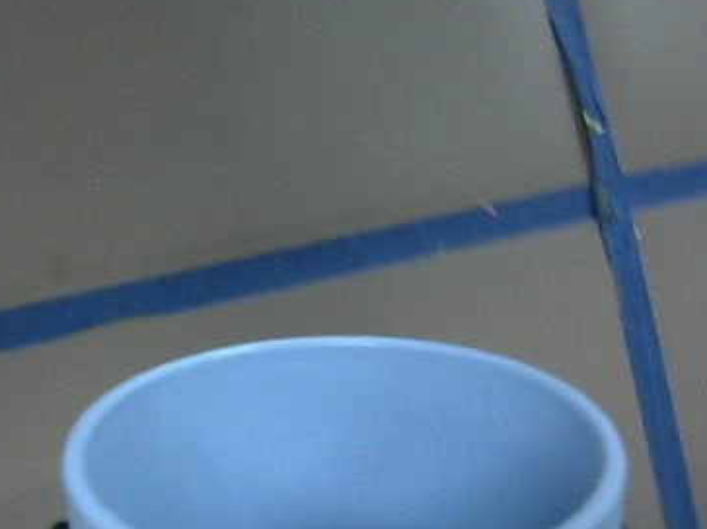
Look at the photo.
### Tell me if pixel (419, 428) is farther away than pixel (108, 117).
Nope.

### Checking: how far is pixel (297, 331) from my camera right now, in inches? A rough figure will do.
I'd estimate 9 inches.

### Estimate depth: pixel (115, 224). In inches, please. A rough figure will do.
It's about 9 inches away.

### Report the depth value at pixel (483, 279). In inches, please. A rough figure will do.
Estimated at 10 inches.

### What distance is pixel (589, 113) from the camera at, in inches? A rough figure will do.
About 10 inches.

